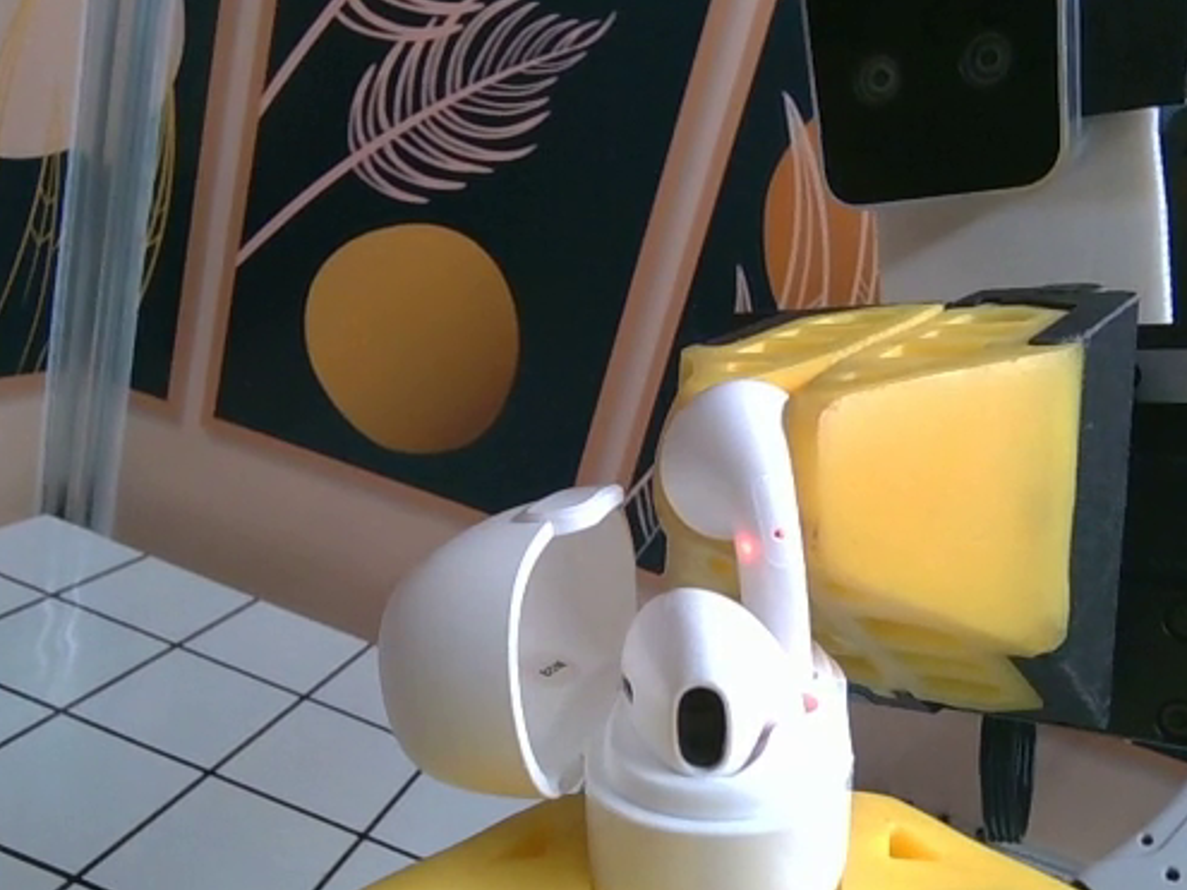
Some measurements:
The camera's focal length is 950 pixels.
Prompt: Which direction, right or left, in the image should the white earbud at pixel (711, 684) be carried to place it onto the lid at pixel (504, 632)?
Response: left

Prompt: If a crop box centered on the white earbud at pixel (711, 684) were slid until it was centered on the lid at pixel (504, 632), would it slide right or left?
Response: left

